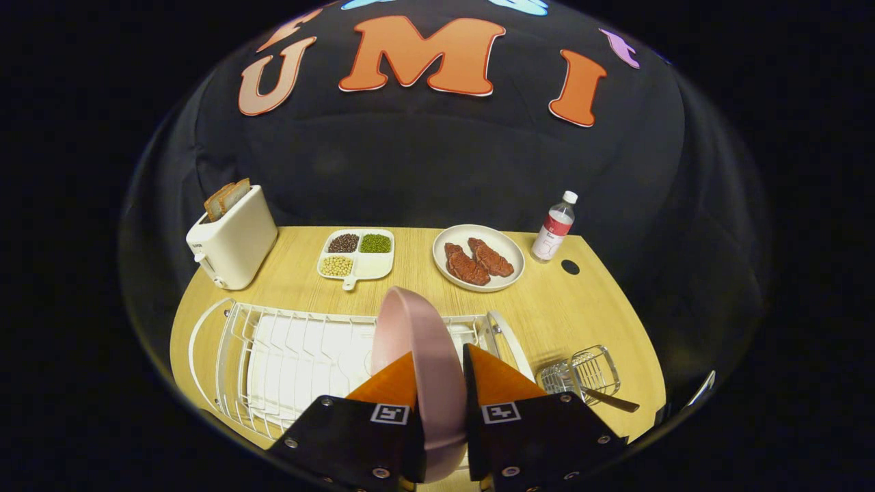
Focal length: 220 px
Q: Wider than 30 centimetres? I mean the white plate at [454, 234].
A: No
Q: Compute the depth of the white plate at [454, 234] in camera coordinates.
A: Roughly 51.8 centimetres from the viewpoint.
